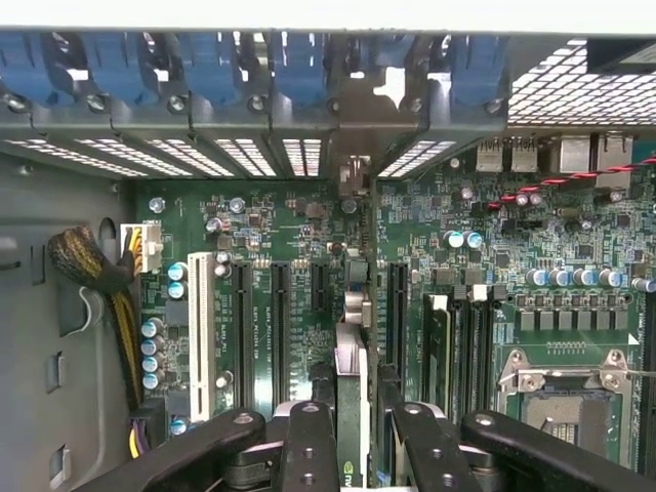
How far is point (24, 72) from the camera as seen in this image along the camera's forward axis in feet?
0.289

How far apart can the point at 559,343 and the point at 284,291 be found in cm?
15.2

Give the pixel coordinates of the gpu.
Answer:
(350, 371)

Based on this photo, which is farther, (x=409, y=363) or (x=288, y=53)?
(x=409, y=363)

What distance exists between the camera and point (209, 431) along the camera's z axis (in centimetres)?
9.3

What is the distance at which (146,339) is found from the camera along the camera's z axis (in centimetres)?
20.6

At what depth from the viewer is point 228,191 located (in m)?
0.209

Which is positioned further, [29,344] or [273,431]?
[29,344]

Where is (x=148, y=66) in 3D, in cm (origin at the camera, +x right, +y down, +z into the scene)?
(-4.1, -4.2, 9.2)

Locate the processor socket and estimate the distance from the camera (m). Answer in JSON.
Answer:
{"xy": [565, 403], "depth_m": 0.218}

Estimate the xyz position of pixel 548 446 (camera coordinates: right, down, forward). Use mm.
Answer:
(49, 43, 87)

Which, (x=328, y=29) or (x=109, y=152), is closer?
(x=328, y=29)

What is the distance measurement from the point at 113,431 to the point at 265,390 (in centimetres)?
7.5

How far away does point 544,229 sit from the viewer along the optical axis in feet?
0.701

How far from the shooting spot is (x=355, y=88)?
0.335 ft

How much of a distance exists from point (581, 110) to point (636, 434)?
0.612 feet

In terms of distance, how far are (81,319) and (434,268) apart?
0.552ft

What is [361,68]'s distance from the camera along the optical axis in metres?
0.099

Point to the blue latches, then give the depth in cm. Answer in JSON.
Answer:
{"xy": [209, 60], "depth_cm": 8.6}

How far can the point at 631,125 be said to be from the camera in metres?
0.176
